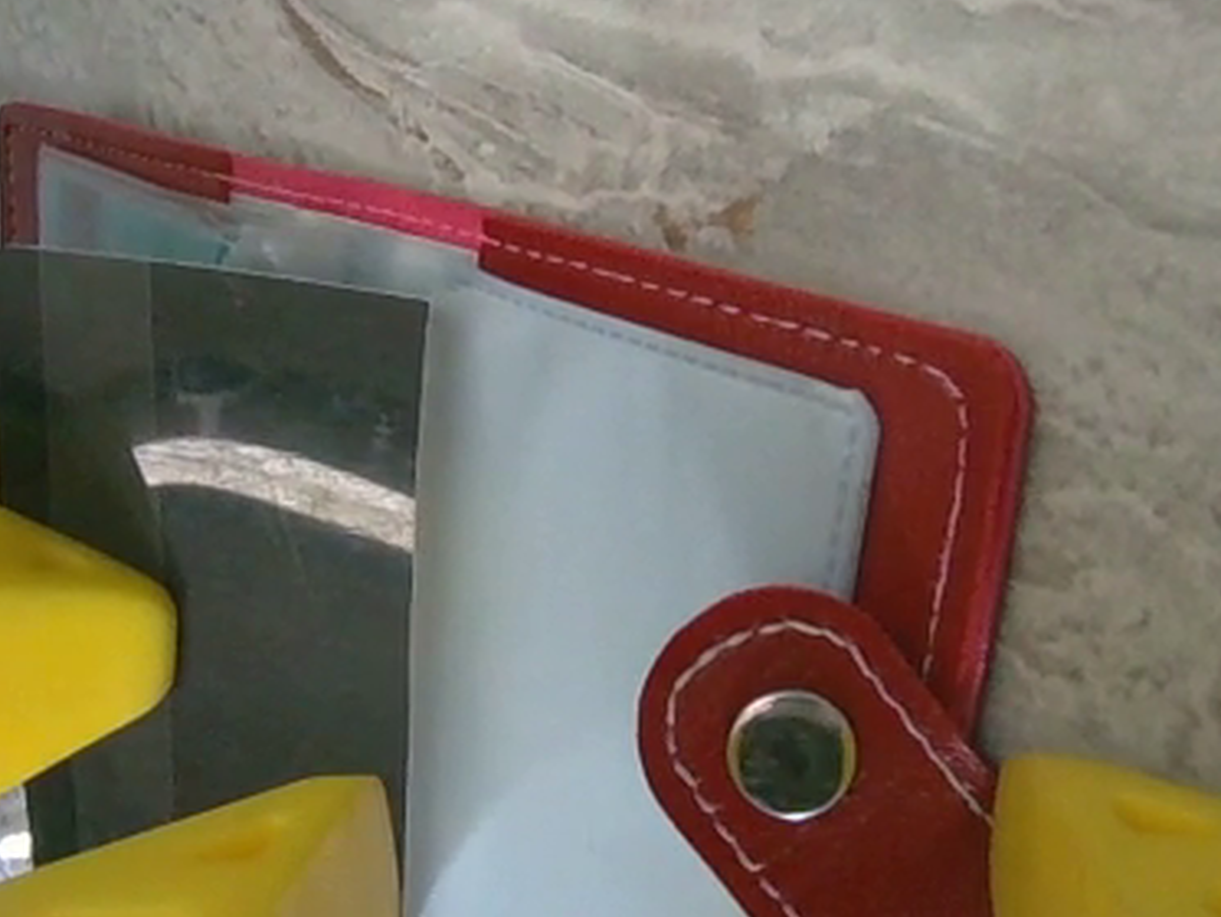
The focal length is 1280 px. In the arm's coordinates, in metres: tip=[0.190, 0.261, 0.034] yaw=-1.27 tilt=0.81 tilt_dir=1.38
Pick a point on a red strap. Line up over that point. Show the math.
Red strap: at (856, 866)
Where the gripper would land: (753, 794)
Offset right in the image: about 0.007 m
Offset up in the image: about -0.005 m
Image right, in the arm's axes = (cos(yaw), sin(yaw)) = (cos(-1.27), sin(-1.27)) = (0.296, -0.955)
Image up, in the arm's axes = (-sin(yaw), cos(yaw)) = (0.955, 0.296)
Move = offset right * image right + offset up * image up = 0.007 * (0.296, -0.955) + (-0.005) * (0.955, 0.296) = (-0.003, -0.008) m
Target = tip + move = (0.190, 0.261) + (-0.003, -0.008) = (0.187, 0.253) m
Distance to move = sqrt((-0.003)^2 + (-0.008)^2) = 0.009 m
Lined up before moving (within 0.02 m)? 0.009 < 0.02, so yes
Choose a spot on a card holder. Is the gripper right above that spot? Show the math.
Card holder: at (941, 414)
Where the gripper would land: (753, 794)
Offset right in the image: about 0.010 m
Offset up in the image: about 0.029 m
Image right, in the arm's axes = (cos(yaw), sin(yaw)) = (cos(-1.27), sin(-1.27)) = (0.296, -0.955)
Image up, in the arm's axes = (-sin(yaw), cos(yaw)) = (0.955, 0.296)
Move = offset right * image right + offset up * image up = 0.010 * (0.296, -0.955) + 0.029 * (0.955, 0.296) = (0.031, -0.001) m
Target = tip + move = (0.190, 0.261) + (0.031, -0.001) = (0.221, 0.260) m
Distance to move = sqrt(0.031^2 + (-0.001)^2) = 0.031 m
Lined up (within 0.02 m)? 0.031 >= 0.02, so no
